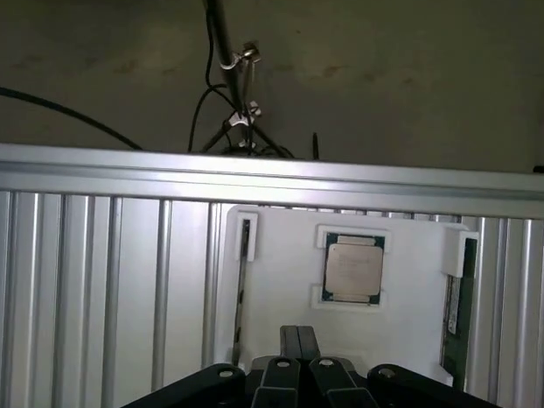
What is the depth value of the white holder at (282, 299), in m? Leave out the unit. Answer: 0.270
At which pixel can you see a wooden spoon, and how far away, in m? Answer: Can't see any wooden spoon.
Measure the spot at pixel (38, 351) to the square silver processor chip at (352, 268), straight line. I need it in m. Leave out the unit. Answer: 0.256
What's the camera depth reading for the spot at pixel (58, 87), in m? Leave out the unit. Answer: 1.125
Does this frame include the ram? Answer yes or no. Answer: Yes.
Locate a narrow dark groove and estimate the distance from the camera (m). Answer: (244, 256), 0.256 meters
